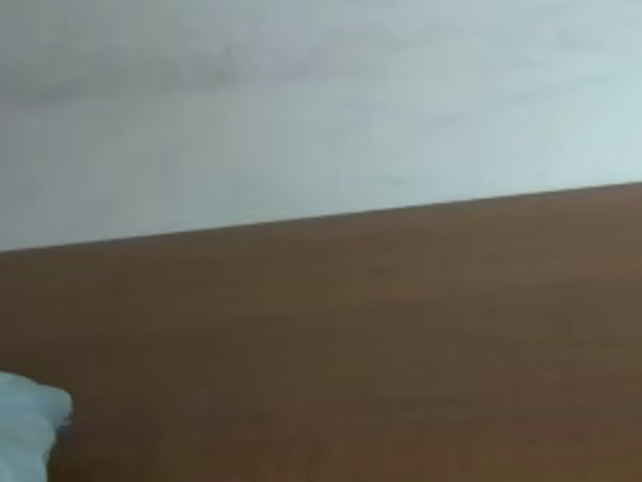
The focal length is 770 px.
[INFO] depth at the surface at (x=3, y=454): 33.3 centimeters
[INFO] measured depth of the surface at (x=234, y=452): 38.8 centimeters
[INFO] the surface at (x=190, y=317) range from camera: 52.4 centimeters
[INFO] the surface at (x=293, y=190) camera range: 64.2 centimeters
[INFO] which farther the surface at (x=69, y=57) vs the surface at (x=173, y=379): the surface at (x=69, y=57)
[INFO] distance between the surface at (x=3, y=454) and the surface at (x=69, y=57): 36.5 centimeters
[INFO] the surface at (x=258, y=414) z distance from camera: 41.2 centimeters
